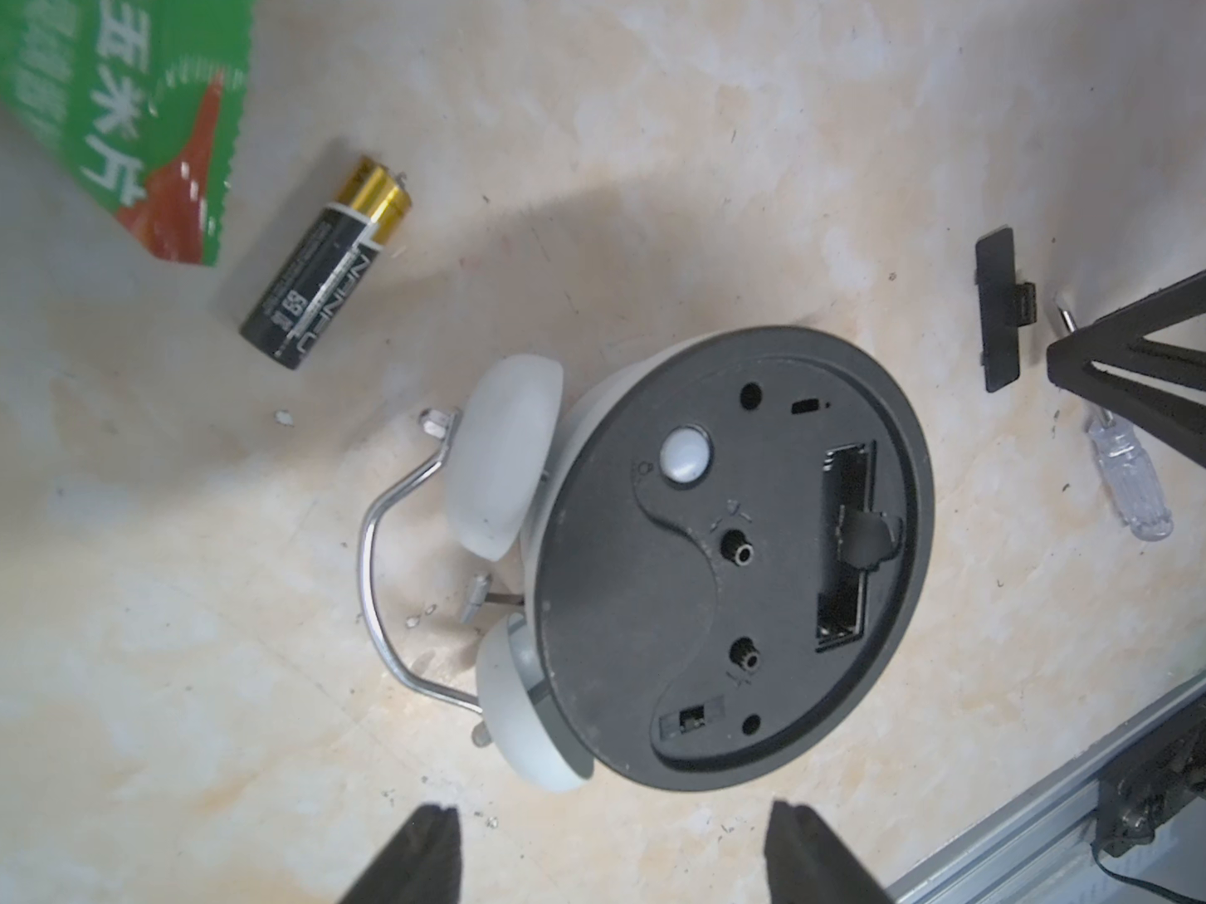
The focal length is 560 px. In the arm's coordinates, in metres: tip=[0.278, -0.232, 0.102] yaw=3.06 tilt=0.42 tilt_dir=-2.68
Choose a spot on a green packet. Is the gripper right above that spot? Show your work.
Green packet: pixel (110, 58)
Going straight down, the gripper lands at: (529, 677)
Error right in the picture ≈ -0.061 m
Error up in the picture ≈ 0.111 m
Picture right, in the arm's axes = (cos(yaw), sin(yaw)) = (cos(3.06), sin(3.06)) = (-0.997, 0.082)
Picture up, in the arm's axes = (-sin(yaw), cos(yaw)) = (-0.082, -0.997)
Move = error right × picture right + error up × picture up = -0.061 × (-0.997, 0.082) + 0.111 × (-0.082, -0.997) = (0.052, -0.116) m
New position = tip + move = (0.278, -0.232) + (0.052, -0.116) = (0.330, -0.348) m
Length of the move = √(0.052² + (-0.116)²) = 0.127 m
Lined up (within 0.02 m)? 0.127 ≥ 0.02, so no
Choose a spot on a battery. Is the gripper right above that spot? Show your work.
Battery: pixel (349, 235)
Going straight down, the gripper lands at: (529, 677)
Error right in the picture ≈ -0.032 m
Error up in the picture ≈ 0.097 m
Picture right, in the arm's axes = (cos(yaw), sin(yaw)) = (cos(3.06), sin(3.06)) = (-0.997, 0.082)
Picture up, in the arm's axes = (-sin(yaw), cos(yaw)) = (-0.082, -0.997)
Move = error right × picture right + error up × picture up = -0.032 × (-0.997, 0.082) + 0.097 × (-0.082, -0.997) = (0.024, -0.099) m
New position = tip + move = (0.278, -0.232) + (0.024, -0.099) = (0.302, -0.331) m
Length of the move = √(0.024² + (-0.099)²) = 0.102 m
Lined up (within 0.02 m)? 0.102 ≥ 0.02, so no
